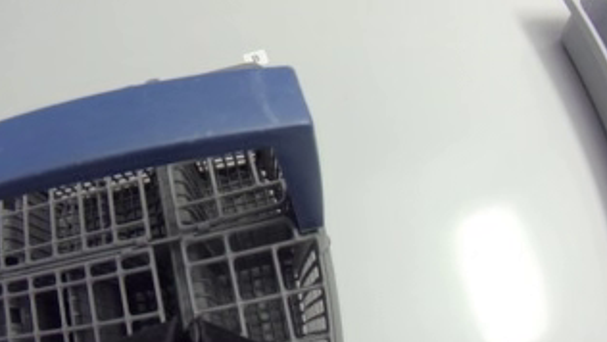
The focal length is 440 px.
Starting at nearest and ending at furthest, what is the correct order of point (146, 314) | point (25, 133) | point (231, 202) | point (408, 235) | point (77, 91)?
point (25, 133) → point (146, 314) → point (231, 202) → point (408, 235) → point (77, 91)

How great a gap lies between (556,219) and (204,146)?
318mm

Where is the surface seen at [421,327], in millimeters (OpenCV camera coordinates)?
(84, 101, 274)

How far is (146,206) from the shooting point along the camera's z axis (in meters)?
0.175

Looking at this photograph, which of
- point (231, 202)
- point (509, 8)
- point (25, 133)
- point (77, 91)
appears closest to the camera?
point (25, 133)

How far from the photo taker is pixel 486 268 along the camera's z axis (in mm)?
291

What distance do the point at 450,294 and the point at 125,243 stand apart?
8.62 inches

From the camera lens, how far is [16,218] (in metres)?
0.173

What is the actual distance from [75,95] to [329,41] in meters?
0.218

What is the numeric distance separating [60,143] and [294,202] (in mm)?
81

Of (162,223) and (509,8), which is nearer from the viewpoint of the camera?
(162,223)

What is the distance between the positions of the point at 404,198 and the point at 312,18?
17.1 cm

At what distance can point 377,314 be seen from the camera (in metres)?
0.276

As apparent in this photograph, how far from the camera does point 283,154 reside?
104 mm

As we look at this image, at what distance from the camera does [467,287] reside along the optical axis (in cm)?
28.6

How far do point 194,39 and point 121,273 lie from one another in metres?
0.246

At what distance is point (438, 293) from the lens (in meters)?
0.283

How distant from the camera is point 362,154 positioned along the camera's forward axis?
1.041 ft

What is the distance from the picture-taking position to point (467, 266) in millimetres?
291

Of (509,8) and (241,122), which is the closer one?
(241,122)

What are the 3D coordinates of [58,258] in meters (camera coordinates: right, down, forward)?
(-0.101, 0.036, 0.159)

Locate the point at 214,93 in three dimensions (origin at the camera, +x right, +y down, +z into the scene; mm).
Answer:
(-18, -17, 90)

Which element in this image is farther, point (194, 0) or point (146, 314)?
point (194, 0)
